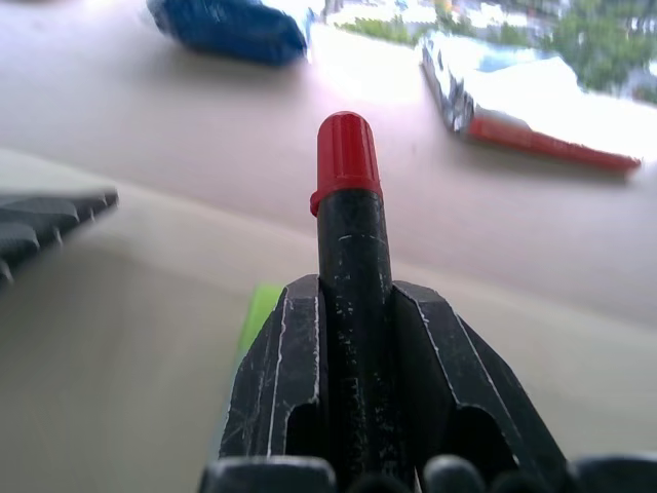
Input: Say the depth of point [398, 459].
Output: 6.4 centimetres
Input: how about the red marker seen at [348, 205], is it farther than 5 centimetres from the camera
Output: yes
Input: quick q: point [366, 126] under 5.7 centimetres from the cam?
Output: no
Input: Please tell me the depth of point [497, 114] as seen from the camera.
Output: 27.4 centimetres
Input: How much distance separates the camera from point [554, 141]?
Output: 28.0 centimetres
